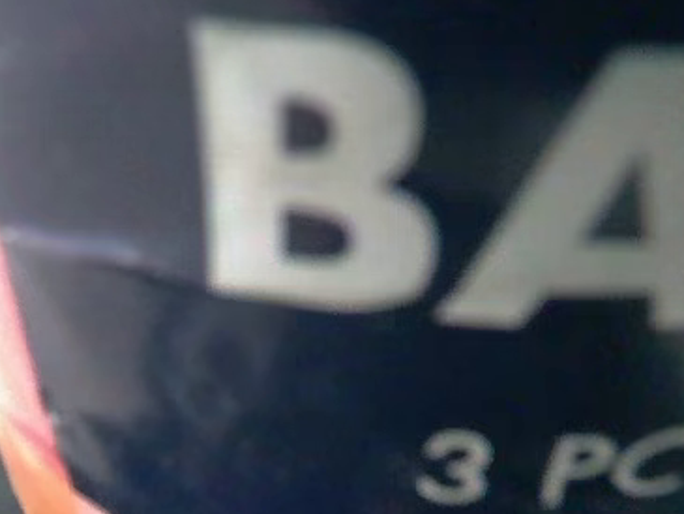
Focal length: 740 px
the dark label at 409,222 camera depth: 1.6 inches.
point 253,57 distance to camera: 1.4 inches.
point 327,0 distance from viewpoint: 1.4 inches.
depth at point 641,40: 1.4 inches.
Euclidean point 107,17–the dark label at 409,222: 0.8 inches.
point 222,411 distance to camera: 1.9 inches.
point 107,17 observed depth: 1.4 inches.
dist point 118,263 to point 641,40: 1.2 inches.
